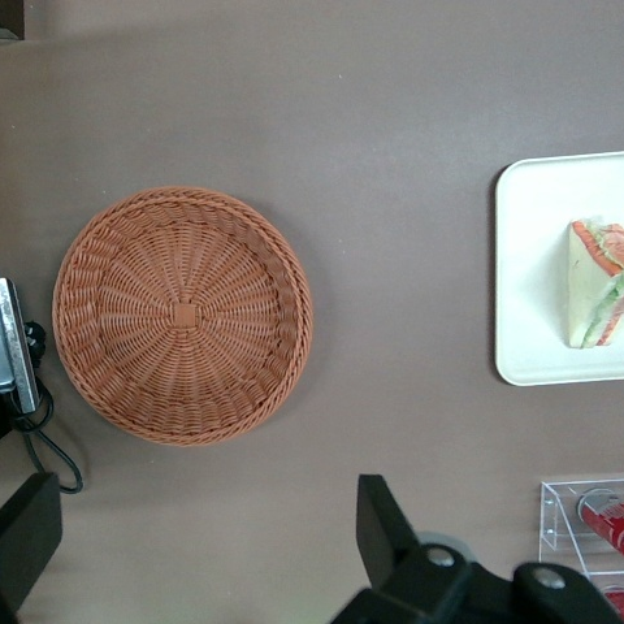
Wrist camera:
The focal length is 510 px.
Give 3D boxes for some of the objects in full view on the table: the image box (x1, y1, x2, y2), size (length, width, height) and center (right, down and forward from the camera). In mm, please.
round wicker basket: [53, 187, 313, 446], [283, 281, 58], [-146, 7, 573] mm

